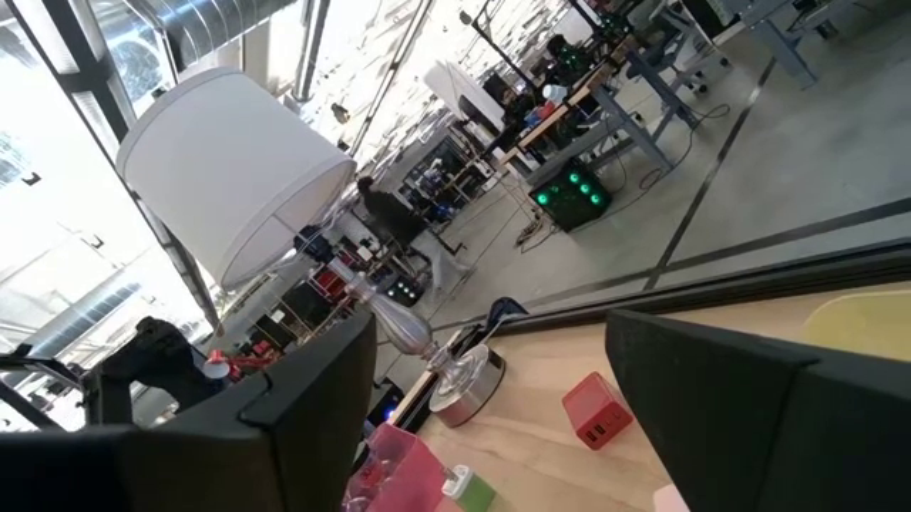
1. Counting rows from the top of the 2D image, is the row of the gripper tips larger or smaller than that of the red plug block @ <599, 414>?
The row number is smaller for the gripper tips.
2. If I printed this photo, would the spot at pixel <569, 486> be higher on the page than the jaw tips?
No.
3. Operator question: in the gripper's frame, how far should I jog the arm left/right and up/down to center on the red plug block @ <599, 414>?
To center the red plug block @ <599, 414> on the tool axis, the gripper moves 11.2 centimetres right and 20.9 centimetres down.
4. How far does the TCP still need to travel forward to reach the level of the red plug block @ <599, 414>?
The red plug block @ <599, 414> is 22.2 centimetres ahead.
